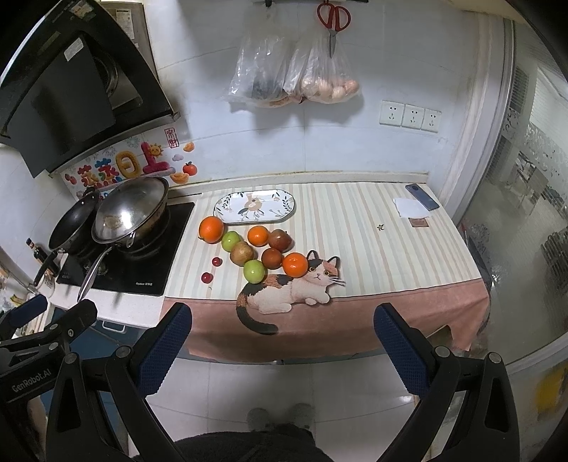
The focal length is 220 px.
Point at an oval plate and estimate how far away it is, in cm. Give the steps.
Pixel: (267, 206)
Opposite edges: (213, 210), (295, 204)
Apparent size = √((295 - 213)² + (210 - 204)²) = 82 px
Physical size ≈ 28.5 cm
Depth = focal length · physical size / apparent size = 220 · 28.5 / 82 = 76.5 cm
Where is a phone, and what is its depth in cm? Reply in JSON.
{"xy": [417, 191], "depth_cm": 76.7}
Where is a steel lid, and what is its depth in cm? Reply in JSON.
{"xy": [135, 199], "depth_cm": 56.4}
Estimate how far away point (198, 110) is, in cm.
59.8
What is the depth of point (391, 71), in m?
0.479
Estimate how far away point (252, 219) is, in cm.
71.7
